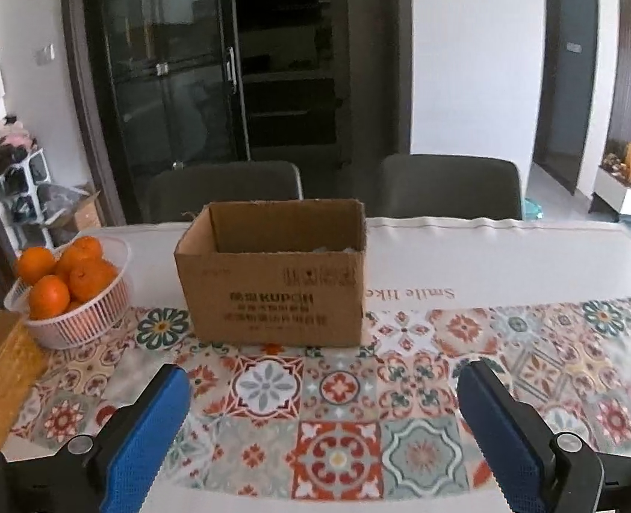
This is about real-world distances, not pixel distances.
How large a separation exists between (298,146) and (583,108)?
8.695 feet

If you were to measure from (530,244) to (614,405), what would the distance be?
41.1cm

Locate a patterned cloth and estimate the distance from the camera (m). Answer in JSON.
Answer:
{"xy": [341, 452], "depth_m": 0.365}

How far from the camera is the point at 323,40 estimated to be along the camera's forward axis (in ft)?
9.725

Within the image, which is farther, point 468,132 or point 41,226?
point 41,226

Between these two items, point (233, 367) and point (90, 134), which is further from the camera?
point (90, 134)

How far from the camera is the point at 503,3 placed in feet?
3.684

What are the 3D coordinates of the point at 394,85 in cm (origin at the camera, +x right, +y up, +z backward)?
(34.8, 76.0, -150.2)

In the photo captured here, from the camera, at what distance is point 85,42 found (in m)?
1.333

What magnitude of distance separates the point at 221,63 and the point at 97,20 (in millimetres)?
725

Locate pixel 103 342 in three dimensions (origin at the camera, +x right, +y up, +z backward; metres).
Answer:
(-0.343, -0.136, -0.517)

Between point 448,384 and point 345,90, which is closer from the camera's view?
point 448,384

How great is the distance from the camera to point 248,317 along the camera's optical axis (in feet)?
1.546

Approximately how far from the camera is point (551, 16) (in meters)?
2.574

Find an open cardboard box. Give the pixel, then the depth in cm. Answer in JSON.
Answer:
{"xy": [275, 295], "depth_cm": 44.9}

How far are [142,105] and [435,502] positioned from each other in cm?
188.4

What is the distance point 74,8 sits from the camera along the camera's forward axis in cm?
118.7

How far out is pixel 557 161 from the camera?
2.973m

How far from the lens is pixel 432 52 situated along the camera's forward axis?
128.7 centimetres
